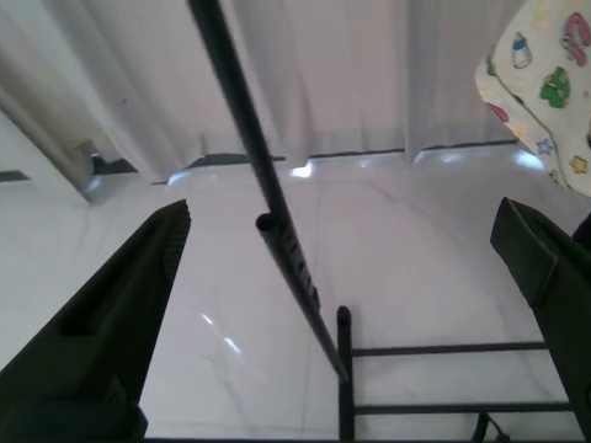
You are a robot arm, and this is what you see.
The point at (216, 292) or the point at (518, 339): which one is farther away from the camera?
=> The point at (216, 292)
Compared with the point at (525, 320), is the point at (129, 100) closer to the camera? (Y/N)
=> N
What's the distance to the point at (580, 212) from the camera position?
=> ~1127 mm
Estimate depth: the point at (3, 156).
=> ~1352 mm
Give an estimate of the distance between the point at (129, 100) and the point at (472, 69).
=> ~1036 mm
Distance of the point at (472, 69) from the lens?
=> ~1112 mm
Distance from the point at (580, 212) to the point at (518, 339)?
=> ~445 mm
